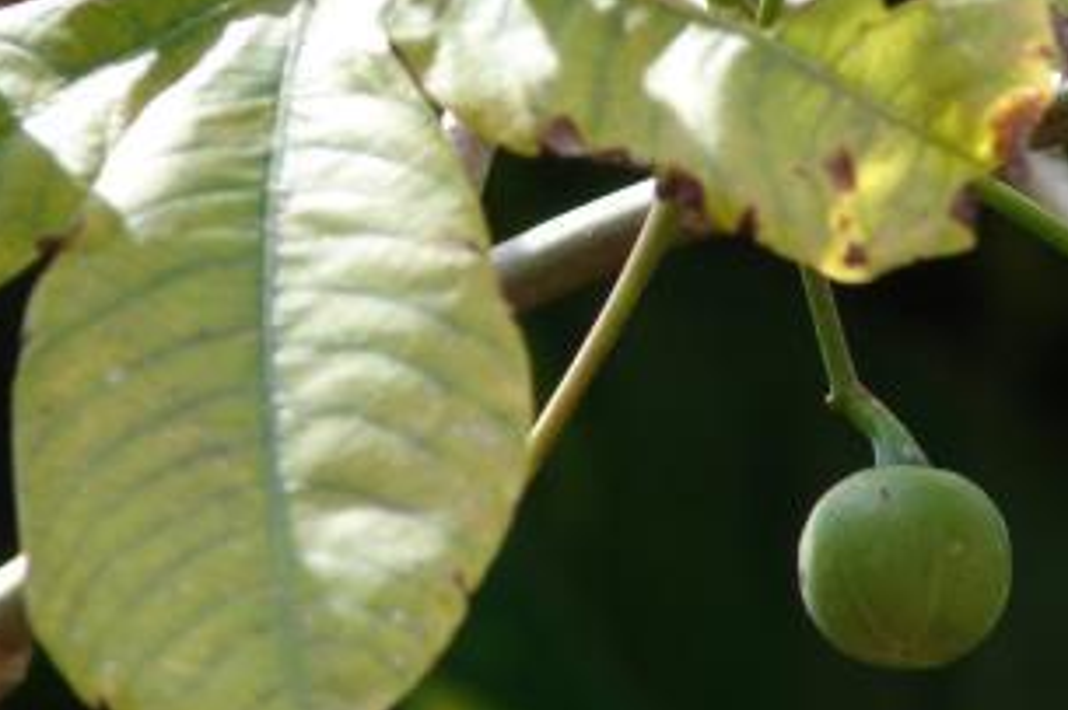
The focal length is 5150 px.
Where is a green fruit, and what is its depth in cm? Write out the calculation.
Position in the image: (905, 564)
Opposite edges: (803, 557), (1010, 571)
Size in the image = √((1010 - 803)² + (571 - 557)²) = 207 px
Physical size ≈ 2.8 cm
Distance from the camera = focal length × physical size / size in the image = 5150 × 2.8 / 207 = 69.7 cm
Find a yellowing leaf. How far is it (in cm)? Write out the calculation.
Position in the image: (744, 99)
Opposite edges: (393, 36), (1017, 141)
Size in the image = √((1017 - 393)² + (141 - 36)²) = 633 px
Physical size ≈ 6.9 cm
Distance from the camera = focal length × physical size / size in the image = 5150 × 6.9 / 633 = 56.1 cm
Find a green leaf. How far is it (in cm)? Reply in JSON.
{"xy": [267, 400], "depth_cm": 55.2}
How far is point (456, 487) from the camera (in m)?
0.540
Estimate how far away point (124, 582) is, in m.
0.544
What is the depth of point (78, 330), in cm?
56.1
